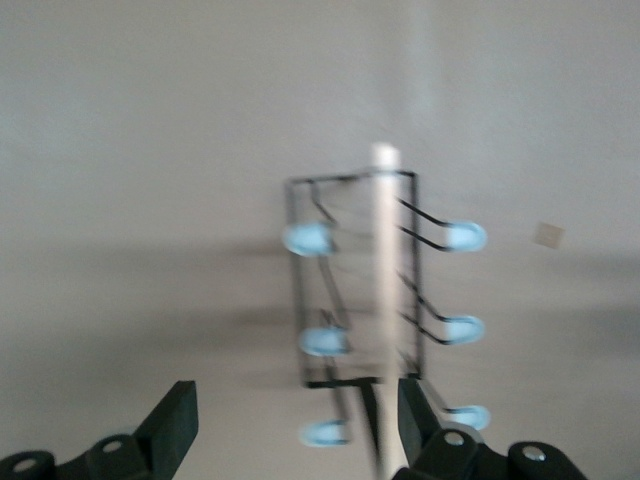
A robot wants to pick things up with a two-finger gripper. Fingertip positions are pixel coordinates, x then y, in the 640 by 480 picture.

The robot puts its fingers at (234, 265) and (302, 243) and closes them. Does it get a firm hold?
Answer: No

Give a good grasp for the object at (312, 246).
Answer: [[304, 209], [311, 260]]

